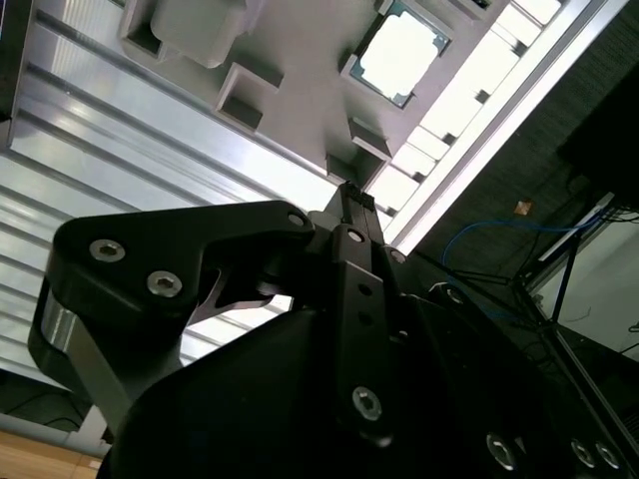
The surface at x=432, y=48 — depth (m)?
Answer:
~0.266 metres
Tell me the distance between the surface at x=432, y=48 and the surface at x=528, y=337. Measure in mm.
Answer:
~1564 millimetres
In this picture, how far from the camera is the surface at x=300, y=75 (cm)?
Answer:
~28.9 centimetres
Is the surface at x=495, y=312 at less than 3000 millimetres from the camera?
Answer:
yes
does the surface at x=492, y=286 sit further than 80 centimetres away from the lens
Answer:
yes
